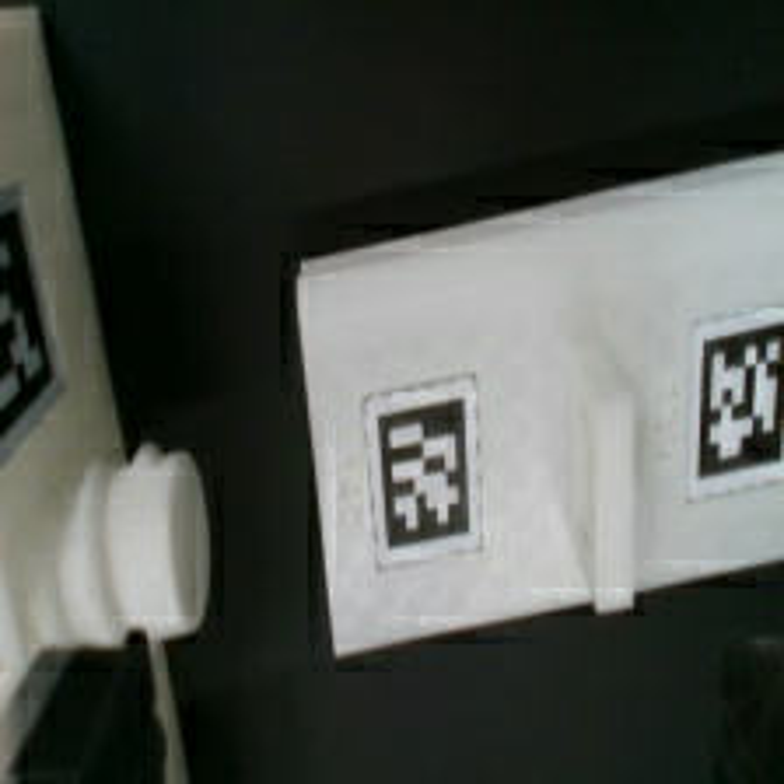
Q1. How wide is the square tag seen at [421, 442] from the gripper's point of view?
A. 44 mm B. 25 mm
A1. B.

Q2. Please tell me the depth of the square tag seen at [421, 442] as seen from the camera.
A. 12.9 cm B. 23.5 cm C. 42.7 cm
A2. A.

